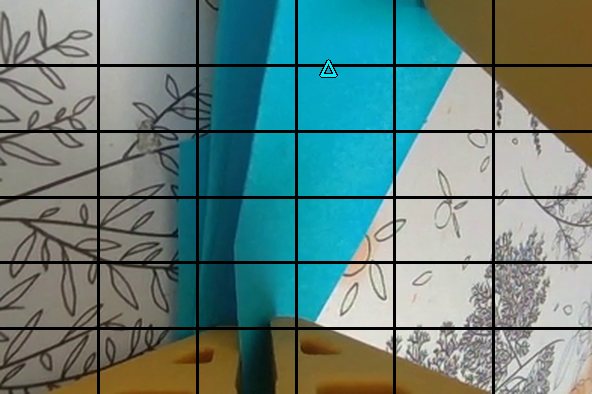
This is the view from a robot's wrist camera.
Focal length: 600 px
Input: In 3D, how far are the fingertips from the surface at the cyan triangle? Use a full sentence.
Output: The straight-line distance between the gripper tips and the surface at the cyan triangle is 4.6 cm.
